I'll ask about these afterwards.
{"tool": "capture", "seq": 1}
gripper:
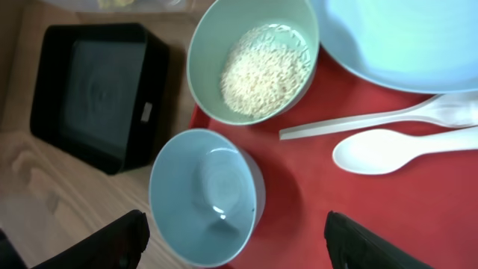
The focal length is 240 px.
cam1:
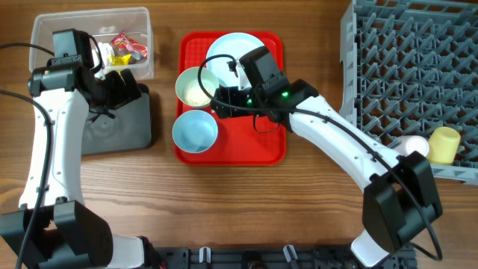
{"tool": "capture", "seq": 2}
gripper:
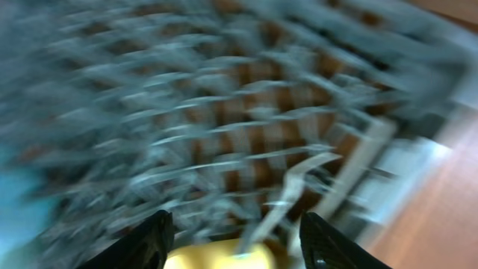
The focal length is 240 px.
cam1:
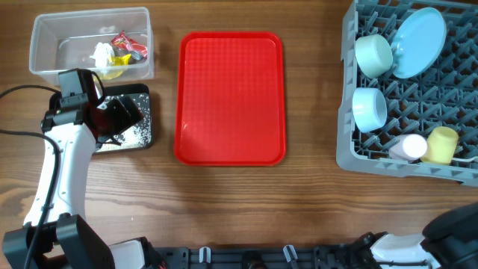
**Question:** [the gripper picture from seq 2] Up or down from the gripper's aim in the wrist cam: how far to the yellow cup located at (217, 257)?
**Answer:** Looks like 0.103 m down.

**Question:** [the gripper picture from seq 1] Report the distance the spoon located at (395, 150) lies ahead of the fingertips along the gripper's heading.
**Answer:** About 0.082 m, forward only.

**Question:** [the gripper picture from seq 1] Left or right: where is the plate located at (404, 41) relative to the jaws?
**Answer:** The plate located at (404, 41)? right.

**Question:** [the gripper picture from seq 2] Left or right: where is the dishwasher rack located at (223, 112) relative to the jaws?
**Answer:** Left, that's it.

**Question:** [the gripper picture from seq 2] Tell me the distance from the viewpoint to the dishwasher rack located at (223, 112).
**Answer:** Around 0.284 m.

